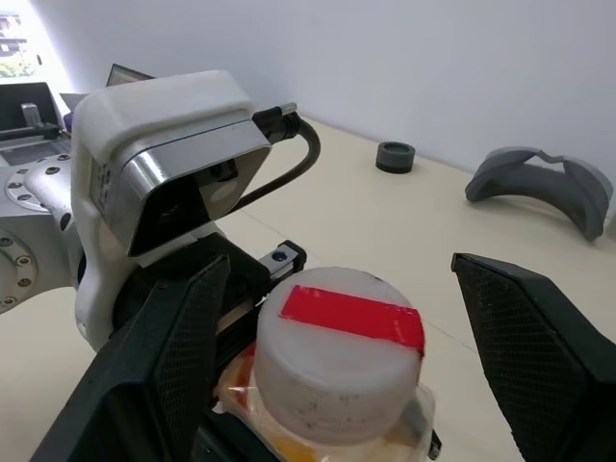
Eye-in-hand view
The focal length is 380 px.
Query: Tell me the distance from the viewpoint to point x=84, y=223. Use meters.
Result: 0.107
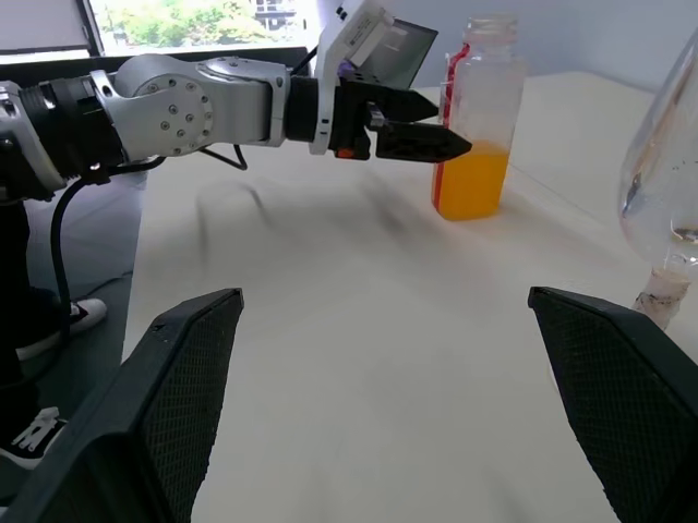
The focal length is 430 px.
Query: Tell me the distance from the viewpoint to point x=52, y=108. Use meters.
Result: 0.262
